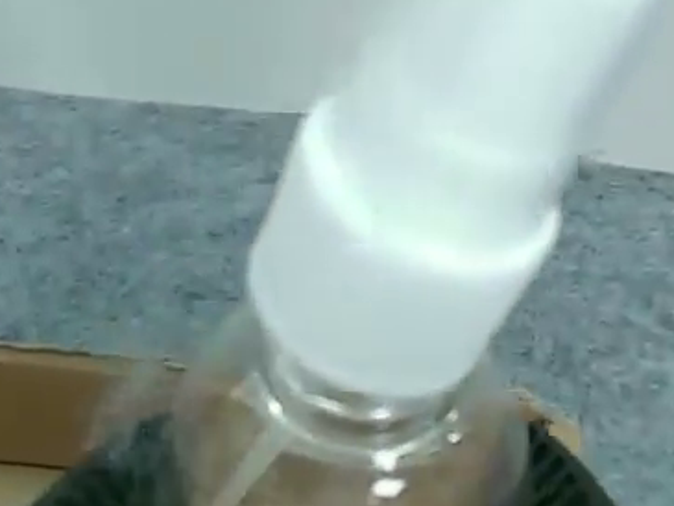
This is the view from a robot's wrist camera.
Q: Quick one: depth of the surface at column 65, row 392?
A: About 16.0 centimetres.
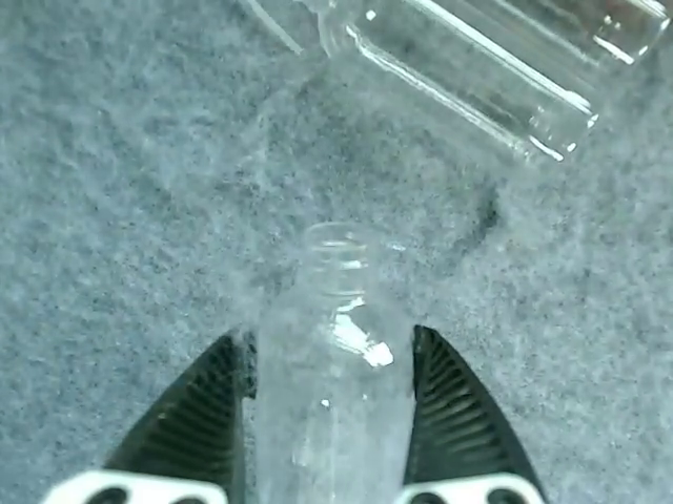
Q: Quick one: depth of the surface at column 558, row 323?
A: About 18.5 centimetres.
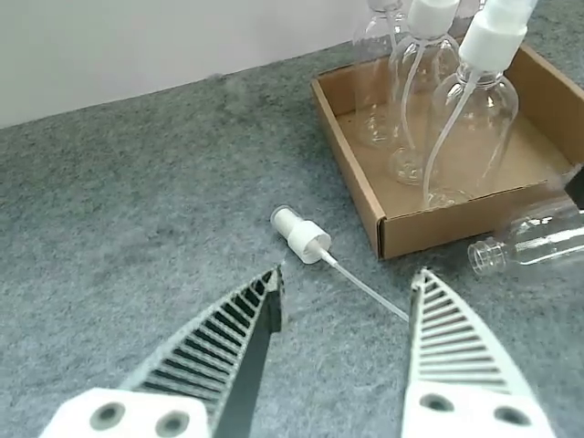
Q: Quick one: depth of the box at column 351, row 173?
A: About 25.5 centimetres.
